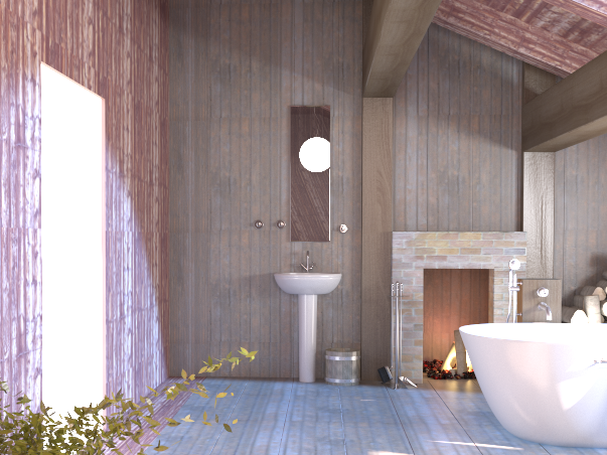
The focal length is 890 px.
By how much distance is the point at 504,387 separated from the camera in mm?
5403

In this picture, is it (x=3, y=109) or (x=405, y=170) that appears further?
(x=405, y=170)

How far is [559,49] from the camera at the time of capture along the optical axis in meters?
7.20

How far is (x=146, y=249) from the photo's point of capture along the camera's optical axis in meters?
6.99

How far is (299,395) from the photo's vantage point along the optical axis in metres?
7.04

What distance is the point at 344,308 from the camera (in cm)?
792

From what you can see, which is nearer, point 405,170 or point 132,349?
point 132,349

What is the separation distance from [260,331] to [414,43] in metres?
3.24

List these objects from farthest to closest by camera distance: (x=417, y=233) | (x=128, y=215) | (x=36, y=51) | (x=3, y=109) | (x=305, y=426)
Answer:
(x=417, y=233) → (x=128, y=215) → (x=305, y=426) → (x=36, y=51) → (x=3, y=109)

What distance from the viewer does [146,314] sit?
6982mm

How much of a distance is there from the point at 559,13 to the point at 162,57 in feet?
10.5

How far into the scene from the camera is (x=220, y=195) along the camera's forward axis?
26.1 feet

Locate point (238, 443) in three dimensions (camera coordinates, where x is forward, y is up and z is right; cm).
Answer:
(534, -131, -40)

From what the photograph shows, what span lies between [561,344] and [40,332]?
289 centimetres

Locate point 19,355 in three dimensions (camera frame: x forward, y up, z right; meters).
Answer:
(4.15, -0.61, -1.35)

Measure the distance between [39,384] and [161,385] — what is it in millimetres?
3084

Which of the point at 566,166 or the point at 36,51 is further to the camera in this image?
the point at 566,166

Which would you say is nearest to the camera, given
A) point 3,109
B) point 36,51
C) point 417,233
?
point 3,109

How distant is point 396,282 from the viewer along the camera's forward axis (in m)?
7.55

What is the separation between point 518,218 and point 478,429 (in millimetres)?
2573

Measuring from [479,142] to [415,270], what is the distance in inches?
49.6

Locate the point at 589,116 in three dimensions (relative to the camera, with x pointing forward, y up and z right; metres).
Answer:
(5.92, 0.71, 1.83)

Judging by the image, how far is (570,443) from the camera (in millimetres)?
5341
